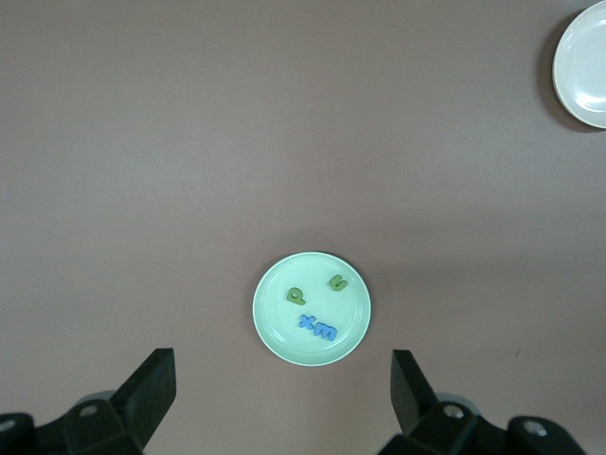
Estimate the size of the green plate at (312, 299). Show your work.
Real size ≈ 19.9 cm
Edge pixels: (253, 309), (370, 309)
Size in pixels = 370 - 253 = 117 px
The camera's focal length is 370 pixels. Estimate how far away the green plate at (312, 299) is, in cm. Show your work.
Distance = focal length × real size / size in pixels = 370 × 19.9 / 117 = 62.9 cm
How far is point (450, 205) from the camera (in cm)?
62.6
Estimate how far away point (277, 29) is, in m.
0.59
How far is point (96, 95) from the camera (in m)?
0.61
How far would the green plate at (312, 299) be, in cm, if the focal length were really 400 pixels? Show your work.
Distance = focal length × real size / size in pixels = 400 × 19.9 / 117 = 68.0 cm
